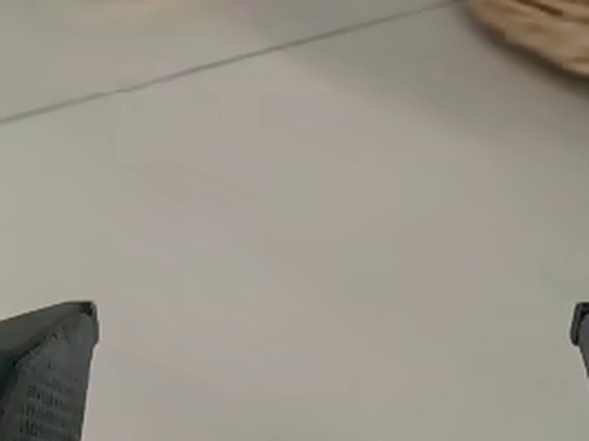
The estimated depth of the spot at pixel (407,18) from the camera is 41.6 centimetres.
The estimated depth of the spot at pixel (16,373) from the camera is 7.4 centimetres.
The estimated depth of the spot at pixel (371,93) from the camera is 34.5 centimetres.
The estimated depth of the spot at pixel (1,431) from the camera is 6.8 centimetres.
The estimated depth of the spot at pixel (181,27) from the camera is 37.0 centimetres.
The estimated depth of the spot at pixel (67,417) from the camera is 9.0 centimetres.
